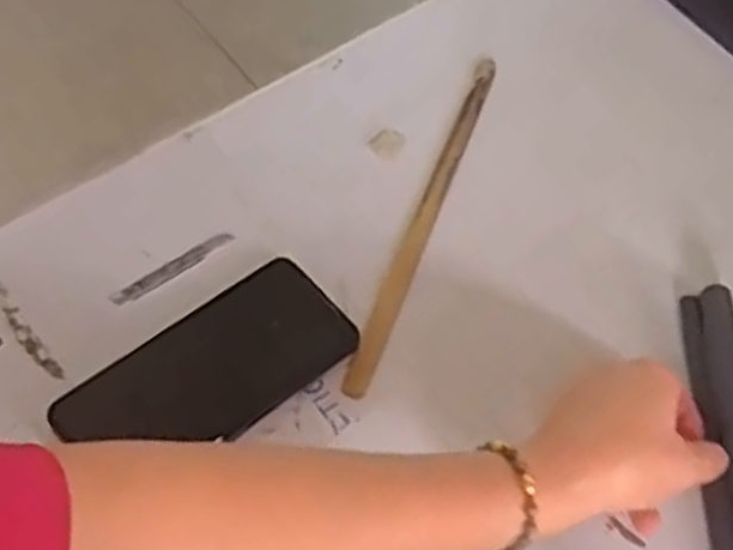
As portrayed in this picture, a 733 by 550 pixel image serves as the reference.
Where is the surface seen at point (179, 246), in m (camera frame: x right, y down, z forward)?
(-0.117, -0.018, 0.611)

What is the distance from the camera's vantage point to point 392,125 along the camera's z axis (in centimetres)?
65.3

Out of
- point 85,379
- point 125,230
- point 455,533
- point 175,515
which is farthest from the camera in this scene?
point 125,230

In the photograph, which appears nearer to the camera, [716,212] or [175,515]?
[175,515]

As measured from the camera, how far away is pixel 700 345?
54.7cm

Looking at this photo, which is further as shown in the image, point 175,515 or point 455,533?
point 455,533

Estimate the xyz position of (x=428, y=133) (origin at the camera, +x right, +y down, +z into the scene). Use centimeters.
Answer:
(4.2, -9.5, 65.0)

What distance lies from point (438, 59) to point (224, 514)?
0.404 meters

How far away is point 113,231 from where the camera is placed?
617 millimetres

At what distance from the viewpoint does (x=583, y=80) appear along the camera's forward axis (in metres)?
0.659

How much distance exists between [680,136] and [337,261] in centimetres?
24.3

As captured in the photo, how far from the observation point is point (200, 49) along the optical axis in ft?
7.409

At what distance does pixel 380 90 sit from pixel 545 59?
0.390ft

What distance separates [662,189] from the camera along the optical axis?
0.602 m

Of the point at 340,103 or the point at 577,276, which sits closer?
the point at 577,276

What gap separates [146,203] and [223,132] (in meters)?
0.071

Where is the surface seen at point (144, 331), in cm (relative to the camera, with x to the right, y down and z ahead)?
(-12.8, 3.3, 56.4)

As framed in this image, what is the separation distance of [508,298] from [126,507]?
28.7 cm

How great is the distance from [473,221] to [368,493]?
0.833 feet

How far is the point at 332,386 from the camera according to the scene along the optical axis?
21.81 inches

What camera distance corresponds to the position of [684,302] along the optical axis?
0.564 metres

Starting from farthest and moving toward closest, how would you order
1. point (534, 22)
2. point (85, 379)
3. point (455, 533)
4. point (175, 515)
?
1. point (534, 22)
2. point (85, 379)
3. point (455, 533)
4. point (175, 515)

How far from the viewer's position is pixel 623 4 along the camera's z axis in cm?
69.2
